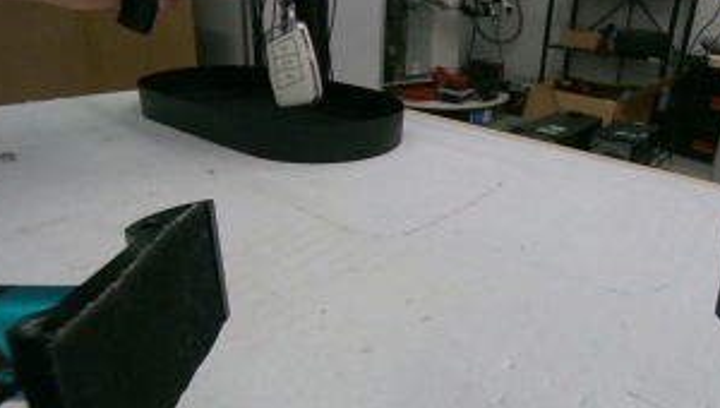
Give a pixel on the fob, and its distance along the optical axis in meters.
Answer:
(294,63), 0.408 meters

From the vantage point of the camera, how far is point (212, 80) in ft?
2.035

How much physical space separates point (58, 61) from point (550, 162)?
1.865 m

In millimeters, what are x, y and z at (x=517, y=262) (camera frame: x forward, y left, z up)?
(265, -82, -31)

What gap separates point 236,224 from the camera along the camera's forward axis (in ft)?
1.007

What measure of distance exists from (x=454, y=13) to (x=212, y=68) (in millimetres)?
2805

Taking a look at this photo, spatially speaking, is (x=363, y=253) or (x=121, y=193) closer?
(x=363, y=253)

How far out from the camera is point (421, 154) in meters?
0.428

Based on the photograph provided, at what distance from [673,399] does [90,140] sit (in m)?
0.447

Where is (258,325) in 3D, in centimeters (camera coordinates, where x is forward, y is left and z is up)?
(22.0, 4.1, -5.0)

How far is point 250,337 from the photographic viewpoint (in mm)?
212

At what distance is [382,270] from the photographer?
10.20 inches

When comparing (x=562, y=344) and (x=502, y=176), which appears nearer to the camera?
(x=562, y=344)

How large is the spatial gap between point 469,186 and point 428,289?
139 millimetres

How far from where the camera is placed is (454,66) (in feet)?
10.716

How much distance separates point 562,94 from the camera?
2554 millimetres

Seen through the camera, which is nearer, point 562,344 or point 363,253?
point 562,344

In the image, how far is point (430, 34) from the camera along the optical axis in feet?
9.999

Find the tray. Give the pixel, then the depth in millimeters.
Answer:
(267, 126), 399 millimeters
